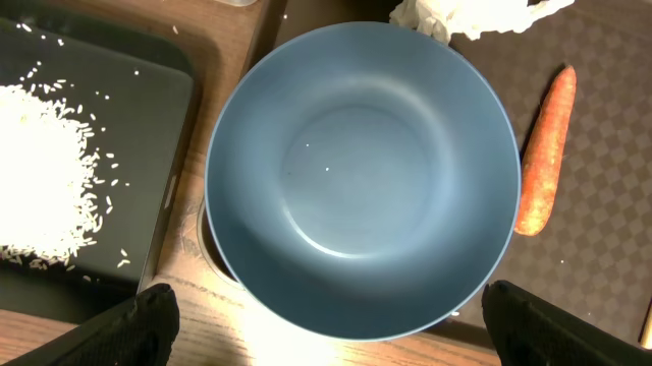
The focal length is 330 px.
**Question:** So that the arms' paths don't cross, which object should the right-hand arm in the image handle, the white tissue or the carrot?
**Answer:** The carrot

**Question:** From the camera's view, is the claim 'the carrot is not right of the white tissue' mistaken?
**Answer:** Yes

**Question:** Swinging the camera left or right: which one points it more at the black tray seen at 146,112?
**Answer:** Left

